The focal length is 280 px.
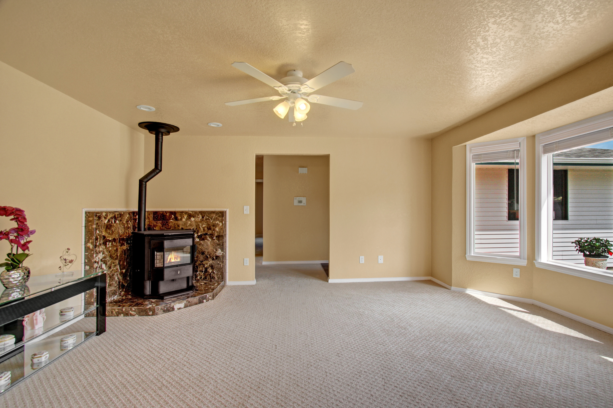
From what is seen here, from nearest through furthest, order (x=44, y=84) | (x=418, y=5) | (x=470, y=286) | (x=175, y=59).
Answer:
(x=418, y=5) < (x=175, y=59) < (x=44, y=84) < (x=470, y=286)

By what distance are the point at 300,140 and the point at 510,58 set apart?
2.99 m

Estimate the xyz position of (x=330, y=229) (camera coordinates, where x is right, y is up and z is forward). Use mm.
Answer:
(394, -434, 4652)

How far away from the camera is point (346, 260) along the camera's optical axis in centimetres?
467

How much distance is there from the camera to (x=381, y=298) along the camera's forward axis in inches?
150

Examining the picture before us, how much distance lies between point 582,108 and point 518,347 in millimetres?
2267

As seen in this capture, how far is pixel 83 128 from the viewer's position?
124 inches

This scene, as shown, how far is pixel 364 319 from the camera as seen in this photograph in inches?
121

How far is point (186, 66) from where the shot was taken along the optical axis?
2.30 meters

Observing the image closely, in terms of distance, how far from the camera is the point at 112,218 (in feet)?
11.6

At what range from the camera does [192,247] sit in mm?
3889

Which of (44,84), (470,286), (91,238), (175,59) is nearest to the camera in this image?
(175,59)

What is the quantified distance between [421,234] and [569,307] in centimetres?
204

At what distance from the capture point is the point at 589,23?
1766mm

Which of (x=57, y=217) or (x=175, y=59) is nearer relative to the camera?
(x=175, y=59)

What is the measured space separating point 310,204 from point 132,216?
3.50m

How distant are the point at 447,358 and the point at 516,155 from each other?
2.91 m

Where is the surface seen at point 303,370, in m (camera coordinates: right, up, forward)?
(-0.02, -1.27, 2.11)

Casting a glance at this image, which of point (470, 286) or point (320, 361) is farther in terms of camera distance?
point (470, 286)

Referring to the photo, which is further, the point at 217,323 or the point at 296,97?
the point at 217,323

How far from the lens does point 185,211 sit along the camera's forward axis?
4.33m

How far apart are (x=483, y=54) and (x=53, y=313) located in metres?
4.25

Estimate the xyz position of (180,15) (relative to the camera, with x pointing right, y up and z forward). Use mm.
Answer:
(-766, 1147, 1688)
